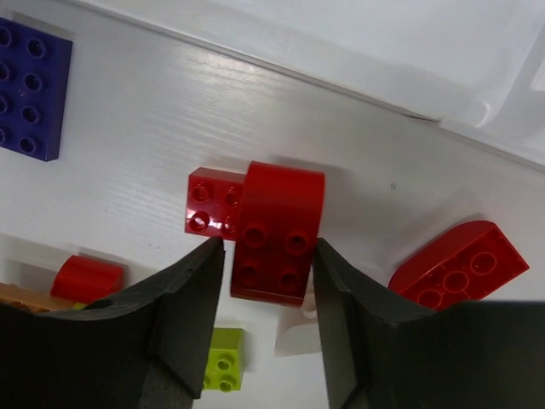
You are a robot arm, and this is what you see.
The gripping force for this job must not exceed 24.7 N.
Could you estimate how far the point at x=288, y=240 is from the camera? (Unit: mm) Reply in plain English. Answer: It's roughly 135 mm from the lens.
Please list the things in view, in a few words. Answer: Toy bricks, gripper fingers, white plastic object
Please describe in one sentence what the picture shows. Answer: A dark gripper holds a red toy brick above a pale surface on which other coloured toy bricks are scattered, with part of a white plastic object along the top edge.
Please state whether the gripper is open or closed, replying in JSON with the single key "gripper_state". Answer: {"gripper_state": "closed"}
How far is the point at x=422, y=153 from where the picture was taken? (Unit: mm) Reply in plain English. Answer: Its depth is about 171 mm.
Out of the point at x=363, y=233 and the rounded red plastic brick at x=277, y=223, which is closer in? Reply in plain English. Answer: Looks like the rounded red plastic brick at x=277, y=223.
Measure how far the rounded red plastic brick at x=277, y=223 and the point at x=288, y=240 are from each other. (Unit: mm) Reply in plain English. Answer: Approximately 8 mm.
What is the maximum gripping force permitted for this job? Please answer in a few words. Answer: 24.7 N
